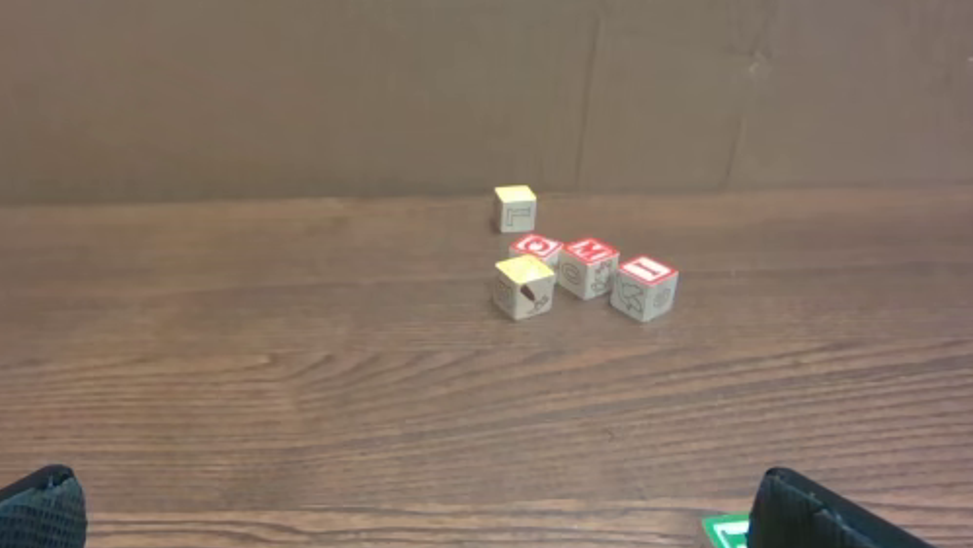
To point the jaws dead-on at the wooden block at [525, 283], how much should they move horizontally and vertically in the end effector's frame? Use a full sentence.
To center the wooden block at [525, 283] on the tool axis, the gripper moves 3 in right and 4 in down.
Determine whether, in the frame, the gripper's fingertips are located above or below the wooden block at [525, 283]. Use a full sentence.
The gripper's fingertips appear below the wooden block at [525, 283] in the frame.
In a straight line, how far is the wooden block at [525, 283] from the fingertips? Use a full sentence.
The Euclidean distance from the gripper fingertips to the wooden block at [525, 283] is 13 in.
